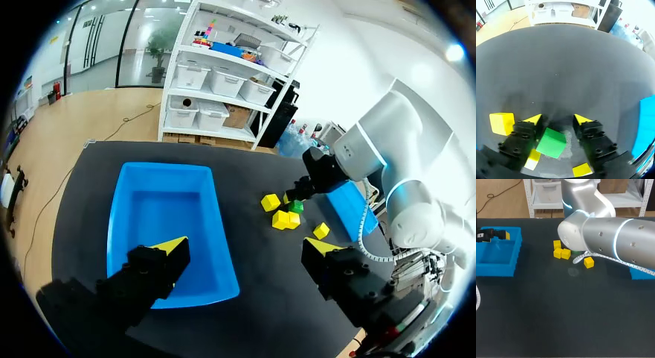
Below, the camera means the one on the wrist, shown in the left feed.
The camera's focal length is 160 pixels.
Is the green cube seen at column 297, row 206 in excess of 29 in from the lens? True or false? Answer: false
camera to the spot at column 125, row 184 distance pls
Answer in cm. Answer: 21.4 cm
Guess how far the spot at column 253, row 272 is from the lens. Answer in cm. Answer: 25.9 cm
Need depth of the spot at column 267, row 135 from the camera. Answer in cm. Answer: 189.6 cm
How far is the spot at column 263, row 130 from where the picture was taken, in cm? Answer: 174.8 cm
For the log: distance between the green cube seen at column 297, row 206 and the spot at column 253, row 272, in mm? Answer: 194 mm
